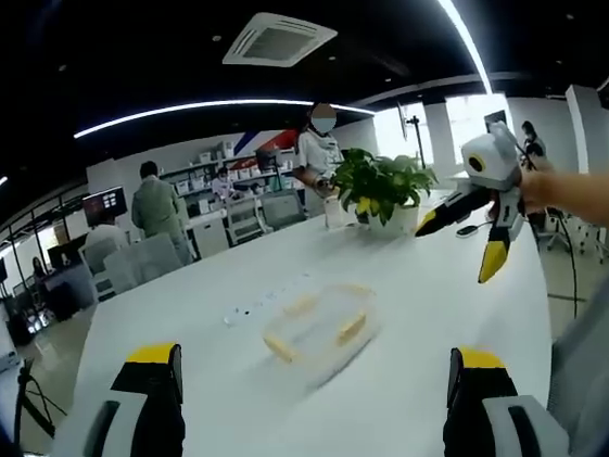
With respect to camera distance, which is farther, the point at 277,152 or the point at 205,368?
the point at 277,152

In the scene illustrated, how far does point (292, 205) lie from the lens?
3109mm

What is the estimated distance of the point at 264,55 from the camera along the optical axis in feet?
7.491

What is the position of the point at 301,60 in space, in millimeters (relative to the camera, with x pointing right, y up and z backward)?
(-97, 2826, -3095)

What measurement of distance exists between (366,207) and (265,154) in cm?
430.6

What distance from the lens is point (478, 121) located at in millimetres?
3945

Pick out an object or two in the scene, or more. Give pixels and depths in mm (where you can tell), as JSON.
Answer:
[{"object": "long white table", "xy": [408, 332], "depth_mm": 328}, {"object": "potted plant", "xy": [381, 188], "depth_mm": 716}, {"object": "clear container", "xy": [319, 329]}]

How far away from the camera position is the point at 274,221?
3.010 m

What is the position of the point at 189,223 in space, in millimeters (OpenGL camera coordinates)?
(-1616, 95, -2944)

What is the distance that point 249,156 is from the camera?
6202 millimetres

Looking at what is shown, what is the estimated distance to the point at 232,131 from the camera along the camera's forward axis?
5822mm

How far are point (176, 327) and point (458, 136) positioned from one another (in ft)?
20.760

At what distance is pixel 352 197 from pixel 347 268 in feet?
0.859

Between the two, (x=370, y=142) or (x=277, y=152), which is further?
(x=370, y=142)

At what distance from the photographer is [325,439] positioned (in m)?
0.179

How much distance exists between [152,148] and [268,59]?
13.011ft

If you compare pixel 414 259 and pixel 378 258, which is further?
pixel 378 258

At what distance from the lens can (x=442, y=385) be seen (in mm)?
205
